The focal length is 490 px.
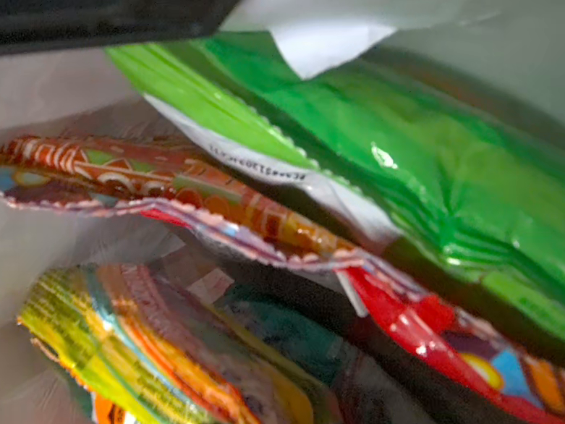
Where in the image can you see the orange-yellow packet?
(179, 341)

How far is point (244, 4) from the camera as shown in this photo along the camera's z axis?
0.208ft

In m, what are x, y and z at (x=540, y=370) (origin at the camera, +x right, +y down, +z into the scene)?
(0.049, 0.027, 0.096)

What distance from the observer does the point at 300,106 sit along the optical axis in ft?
0.31

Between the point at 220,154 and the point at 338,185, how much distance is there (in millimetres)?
27

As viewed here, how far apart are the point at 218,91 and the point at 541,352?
0.08m

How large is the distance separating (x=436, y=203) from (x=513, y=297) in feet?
0.07

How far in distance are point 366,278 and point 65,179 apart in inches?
2.83

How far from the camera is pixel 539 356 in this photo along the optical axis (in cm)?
10.1

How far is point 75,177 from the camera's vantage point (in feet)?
0.37

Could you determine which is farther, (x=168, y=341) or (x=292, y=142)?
(x=168, y=341)

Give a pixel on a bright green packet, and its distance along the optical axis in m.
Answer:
(554, 205), 0.095 m

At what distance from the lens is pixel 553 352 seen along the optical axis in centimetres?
10.1

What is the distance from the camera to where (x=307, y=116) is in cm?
9.6

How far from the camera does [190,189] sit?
4.27 inches

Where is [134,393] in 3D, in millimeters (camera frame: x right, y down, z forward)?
(-35, 39, 119)

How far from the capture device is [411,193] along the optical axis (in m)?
0.10
